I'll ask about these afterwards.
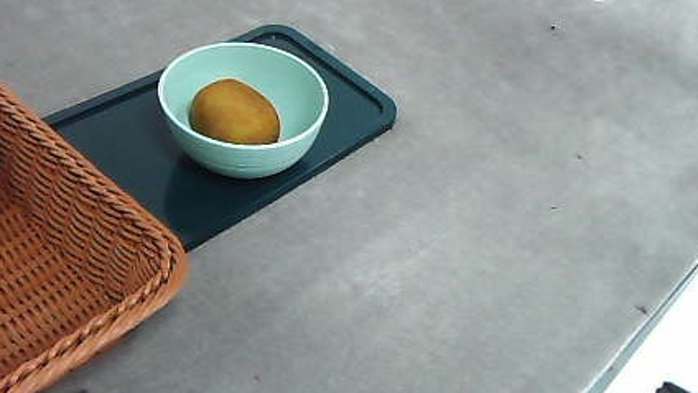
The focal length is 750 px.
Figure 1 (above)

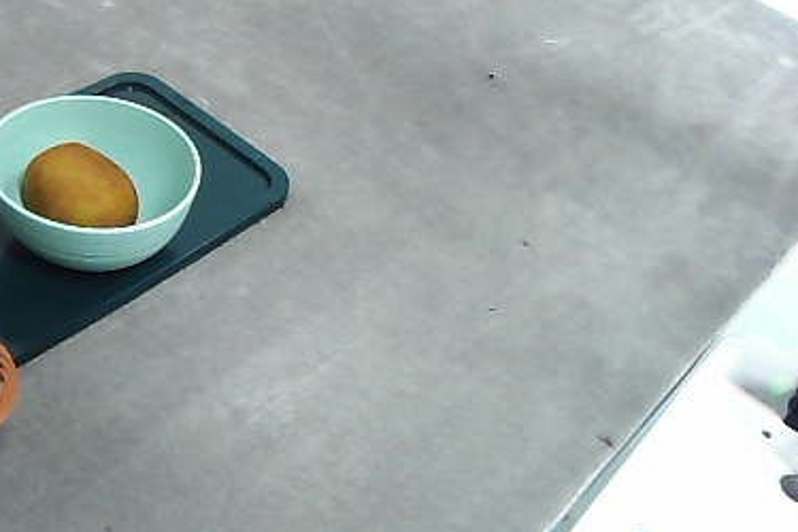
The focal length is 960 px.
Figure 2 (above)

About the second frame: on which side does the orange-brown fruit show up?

Left.

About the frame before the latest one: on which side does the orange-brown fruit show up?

Left.

